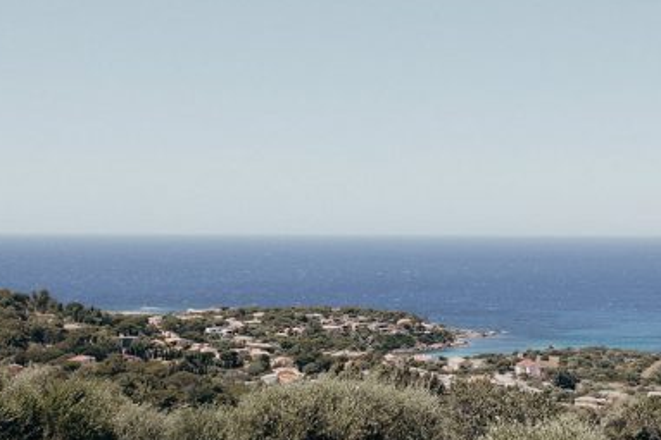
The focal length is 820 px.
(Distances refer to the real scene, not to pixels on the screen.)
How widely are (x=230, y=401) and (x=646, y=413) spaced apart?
18.2m

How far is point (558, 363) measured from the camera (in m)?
75.6

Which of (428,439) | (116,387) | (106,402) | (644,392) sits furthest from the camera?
(644,392)

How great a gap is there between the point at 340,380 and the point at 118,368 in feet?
87.3

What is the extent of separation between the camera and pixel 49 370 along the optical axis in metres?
32.7

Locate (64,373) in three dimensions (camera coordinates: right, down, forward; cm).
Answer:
(-1188, 701, 3862)

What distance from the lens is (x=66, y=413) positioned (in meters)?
25.2

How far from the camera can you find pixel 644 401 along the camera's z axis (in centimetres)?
3600

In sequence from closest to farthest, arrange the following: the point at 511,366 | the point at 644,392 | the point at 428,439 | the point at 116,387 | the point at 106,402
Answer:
the point at 428,439 < the point at 106,402 < the point at 116,387 < the point at 644,392 < the point at 511,366

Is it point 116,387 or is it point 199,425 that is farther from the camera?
point 116,387

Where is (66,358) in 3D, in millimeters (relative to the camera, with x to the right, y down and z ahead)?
(-15261, 8151, 49929)

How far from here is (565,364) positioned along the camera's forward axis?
75.1 meters

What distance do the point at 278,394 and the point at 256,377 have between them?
37.2 m

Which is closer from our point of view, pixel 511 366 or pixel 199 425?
pixel 199 425

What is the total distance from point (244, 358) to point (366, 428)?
45.9 meters

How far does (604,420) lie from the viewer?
34432 millimetres

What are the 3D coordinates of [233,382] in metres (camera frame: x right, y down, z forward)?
(-5.74, 9.96, 50.81)

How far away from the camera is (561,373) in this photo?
66901 mm

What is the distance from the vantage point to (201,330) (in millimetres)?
77984

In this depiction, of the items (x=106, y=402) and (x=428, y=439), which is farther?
(x=106, y=402)

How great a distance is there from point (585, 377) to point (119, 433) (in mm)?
52225

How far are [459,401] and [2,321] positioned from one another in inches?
1414

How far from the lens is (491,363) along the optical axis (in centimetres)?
7442
